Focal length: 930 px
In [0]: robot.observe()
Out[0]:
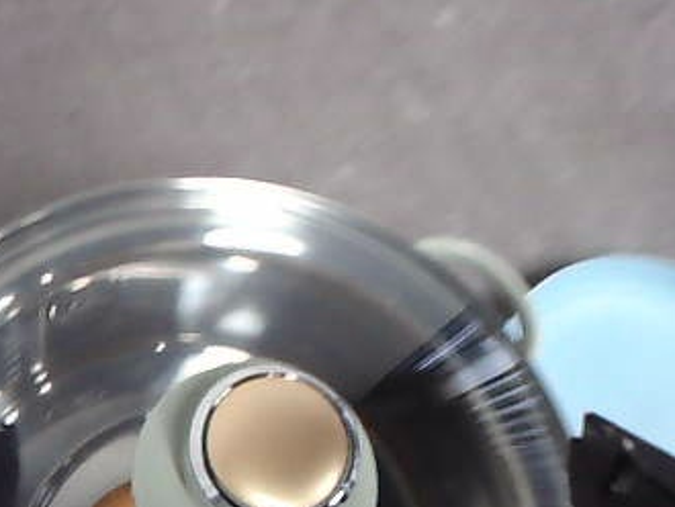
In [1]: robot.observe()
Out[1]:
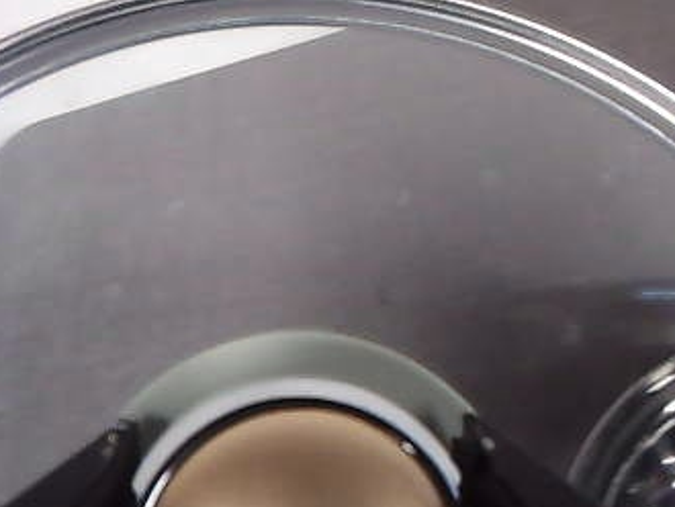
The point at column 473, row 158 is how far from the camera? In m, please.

0.711 m.

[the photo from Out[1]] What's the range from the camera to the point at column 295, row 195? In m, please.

0.740 m.

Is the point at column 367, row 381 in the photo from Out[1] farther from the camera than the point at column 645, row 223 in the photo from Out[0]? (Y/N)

N.

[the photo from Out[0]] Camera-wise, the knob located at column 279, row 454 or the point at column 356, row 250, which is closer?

The knob located at column 279, row 454.

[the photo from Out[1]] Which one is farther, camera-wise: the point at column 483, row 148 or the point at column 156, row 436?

The point at column 483, row 148.

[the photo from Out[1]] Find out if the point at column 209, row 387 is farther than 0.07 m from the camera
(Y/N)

Y.

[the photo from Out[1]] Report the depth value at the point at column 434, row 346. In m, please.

0.631 m.

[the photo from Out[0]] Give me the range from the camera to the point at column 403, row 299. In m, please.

0.348 m.

